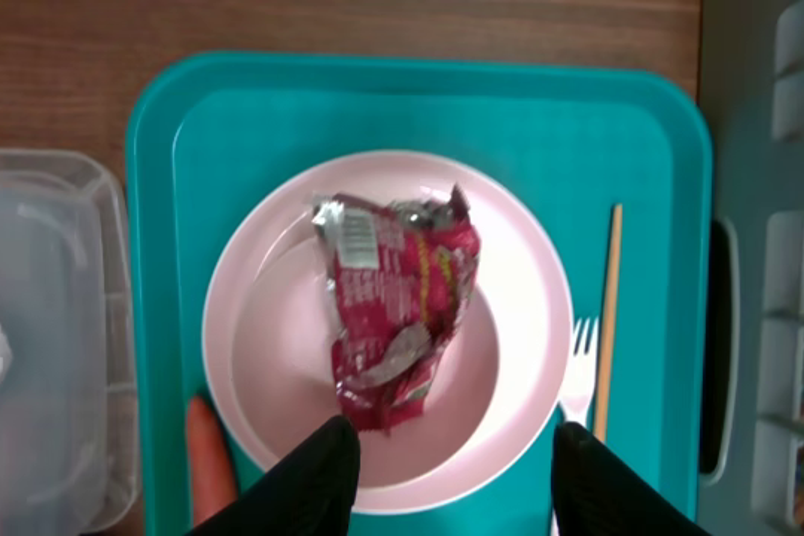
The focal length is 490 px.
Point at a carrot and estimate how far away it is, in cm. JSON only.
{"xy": [212, 474], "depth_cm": 24.1}
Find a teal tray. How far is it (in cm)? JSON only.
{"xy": [585, 136], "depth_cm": 27.0}
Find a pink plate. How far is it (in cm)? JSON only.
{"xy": [447, 451], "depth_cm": 23.4}
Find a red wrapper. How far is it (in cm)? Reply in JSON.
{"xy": [401, 246], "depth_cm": 19.7}
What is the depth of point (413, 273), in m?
0.203
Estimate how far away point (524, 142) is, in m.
0.266
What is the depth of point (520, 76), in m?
0.251
